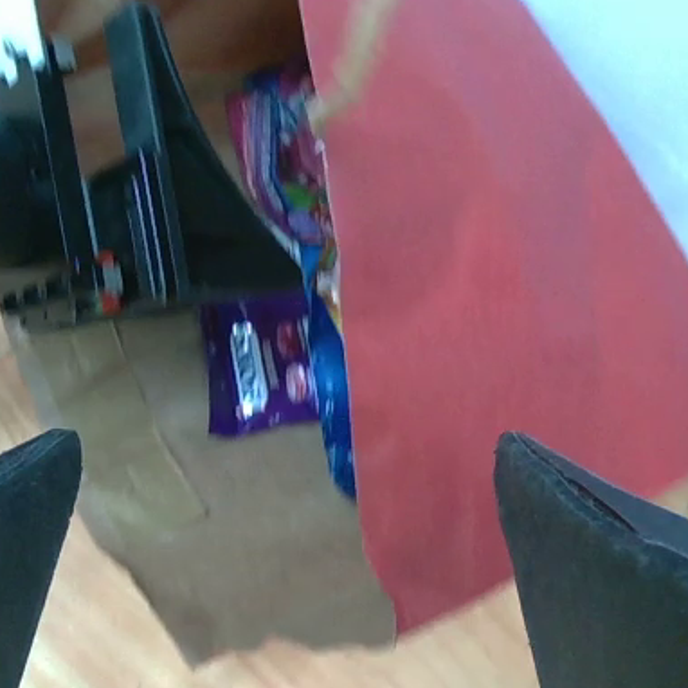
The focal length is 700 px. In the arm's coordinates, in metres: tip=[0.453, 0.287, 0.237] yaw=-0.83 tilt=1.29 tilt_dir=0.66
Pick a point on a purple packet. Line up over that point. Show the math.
Purple packet: pixel (260, 375)
Going straight down, the gripper lands at: (180, 568)
Gap right in the image ≈ 0.032 m
Gap up in the image ≈ 0.096 m
Image right, in the arm's axes = (cos(yaw), sin(yaw)) = (cos(-0.83), sin(-0.83)) = (0.675, -0.738)
Image up, in the arm's axes = (-sin(yaw), cos(yaw)) = (0.738, 0.675)
Move = gap right · image right + gap up · image up = 0.032 · (0.675, -0.738) + 0.096 · (0.738, 0.675) = (0.092, 0.041) m
Target = tip + move = (0.453, 0.287) + (0.092, 0.041) = (0.545, 0.328) m
Distance to move = √(0.092² + 0.041²) = 0.101 m
Lined up before the move (within 0.02 m)? 0.101 ≥ 0.02, so no
